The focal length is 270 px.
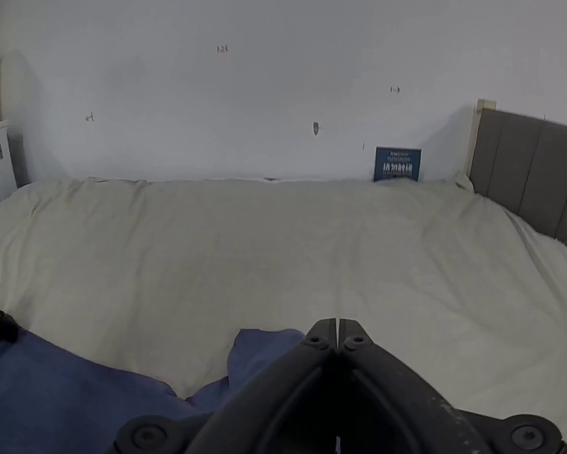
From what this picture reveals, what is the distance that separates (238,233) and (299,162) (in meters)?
0.466

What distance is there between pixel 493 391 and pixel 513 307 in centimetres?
16.3

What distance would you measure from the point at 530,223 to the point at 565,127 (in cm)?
26.0

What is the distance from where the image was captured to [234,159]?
98.5 cm

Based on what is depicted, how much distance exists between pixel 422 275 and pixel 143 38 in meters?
1.172

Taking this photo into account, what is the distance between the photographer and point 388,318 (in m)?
0.355

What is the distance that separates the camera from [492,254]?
1.433 feet

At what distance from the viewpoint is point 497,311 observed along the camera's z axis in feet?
1.036

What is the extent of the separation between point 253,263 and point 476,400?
0.407m

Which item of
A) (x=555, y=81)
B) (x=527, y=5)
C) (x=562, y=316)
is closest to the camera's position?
(x=562, y=316)

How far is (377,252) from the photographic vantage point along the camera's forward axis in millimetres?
501

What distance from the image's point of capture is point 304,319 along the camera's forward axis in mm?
372

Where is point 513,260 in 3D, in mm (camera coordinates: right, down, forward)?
(441, 78, 403)

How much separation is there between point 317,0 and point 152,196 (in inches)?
32.72

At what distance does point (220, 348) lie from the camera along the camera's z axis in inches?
13.25

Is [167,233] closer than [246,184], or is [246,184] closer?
[167,233]

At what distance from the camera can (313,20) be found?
2.408ft

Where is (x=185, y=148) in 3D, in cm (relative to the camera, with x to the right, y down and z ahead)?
(-38.1, -28.5, 98.2)

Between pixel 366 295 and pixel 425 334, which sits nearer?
pixel 425 334

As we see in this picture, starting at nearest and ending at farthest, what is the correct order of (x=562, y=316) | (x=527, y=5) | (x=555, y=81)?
(x=562, y=316), (x=527, y=5), (x=555, y=81)

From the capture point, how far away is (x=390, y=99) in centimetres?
82.6

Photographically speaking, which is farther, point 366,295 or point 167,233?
point 167,233

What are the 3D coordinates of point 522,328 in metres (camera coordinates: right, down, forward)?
(0.333, 0.160, 0.274)
